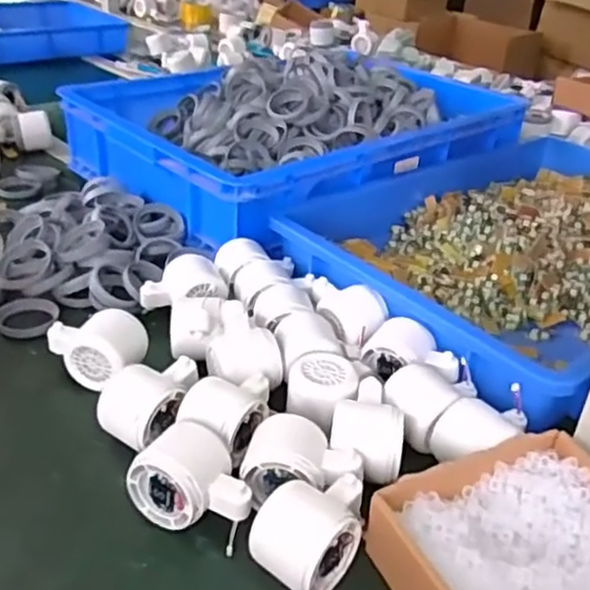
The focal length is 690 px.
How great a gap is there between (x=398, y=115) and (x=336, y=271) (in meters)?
0.370

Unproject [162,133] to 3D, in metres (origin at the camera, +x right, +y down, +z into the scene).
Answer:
(-0.207, -0.254, 1.072)

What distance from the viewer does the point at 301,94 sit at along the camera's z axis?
0.939 metres

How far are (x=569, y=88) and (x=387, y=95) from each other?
0.509 meters

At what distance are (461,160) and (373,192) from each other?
0.184m

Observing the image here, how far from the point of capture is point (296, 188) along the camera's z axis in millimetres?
819

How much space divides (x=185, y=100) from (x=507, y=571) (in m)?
0.840

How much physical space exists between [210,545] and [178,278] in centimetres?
29.3

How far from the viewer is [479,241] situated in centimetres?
81.3

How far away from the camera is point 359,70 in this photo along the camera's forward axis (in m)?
1.072

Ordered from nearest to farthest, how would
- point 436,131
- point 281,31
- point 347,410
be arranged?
point 347,410 < point 436,131 < point 281,31

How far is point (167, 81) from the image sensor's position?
1045mm

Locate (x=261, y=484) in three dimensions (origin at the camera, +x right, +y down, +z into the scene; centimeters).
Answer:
(-2.3, 13.1, 48.3)

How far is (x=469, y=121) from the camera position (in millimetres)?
1006

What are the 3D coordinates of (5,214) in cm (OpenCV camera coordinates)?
(-35.9, -10.0, 85.2)

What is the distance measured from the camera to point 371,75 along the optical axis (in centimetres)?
106.2

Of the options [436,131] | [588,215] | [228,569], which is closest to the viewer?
[228,569]

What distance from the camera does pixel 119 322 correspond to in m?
0.602

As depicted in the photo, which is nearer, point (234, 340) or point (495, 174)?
point (234, 340)

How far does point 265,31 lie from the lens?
178.4 centimetres

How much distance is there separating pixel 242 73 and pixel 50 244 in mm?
424

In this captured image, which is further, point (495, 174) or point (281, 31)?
point (281, 31)

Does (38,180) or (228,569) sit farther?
(38,180)
